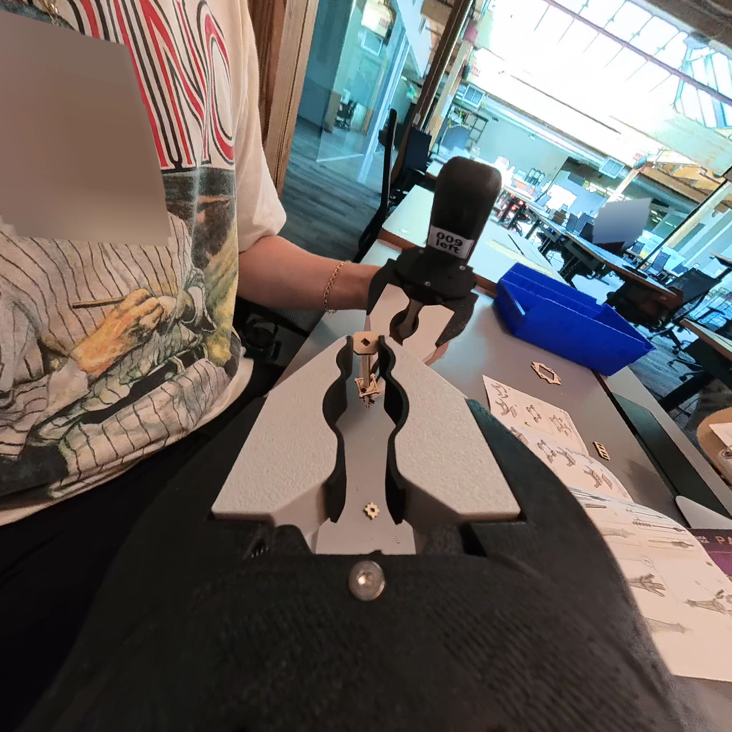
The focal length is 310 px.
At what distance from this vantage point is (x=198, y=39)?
8.59 inches

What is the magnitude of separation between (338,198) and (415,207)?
310.3 cm

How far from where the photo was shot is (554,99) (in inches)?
193.63

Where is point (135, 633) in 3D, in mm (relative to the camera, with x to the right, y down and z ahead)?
(-33, 38, 44)

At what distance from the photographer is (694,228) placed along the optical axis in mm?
4961

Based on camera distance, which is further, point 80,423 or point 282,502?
point 80,423

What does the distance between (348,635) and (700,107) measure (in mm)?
7316

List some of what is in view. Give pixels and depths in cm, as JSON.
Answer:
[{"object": "tiny wooden cog", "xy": [371, 509], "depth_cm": 26.2}, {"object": "small square cap", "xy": [365, 343], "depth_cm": 15.0}]

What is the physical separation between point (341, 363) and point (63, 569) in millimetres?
254

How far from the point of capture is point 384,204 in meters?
1.430

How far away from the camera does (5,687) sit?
173 mm

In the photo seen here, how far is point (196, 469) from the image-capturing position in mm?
72

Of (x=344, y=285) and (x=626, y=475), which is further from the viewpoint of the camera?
(x=626, y=475)

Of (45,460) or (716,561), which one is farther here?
(716,561)

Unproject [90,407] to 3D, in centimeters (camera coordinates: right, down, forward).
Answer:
(-19.0, 2.9, 21.2)

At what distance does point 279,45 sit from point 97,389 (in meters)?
0.772

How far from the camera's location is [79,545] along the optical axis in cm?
21.5

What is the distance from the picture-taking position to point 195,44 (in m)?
0.215
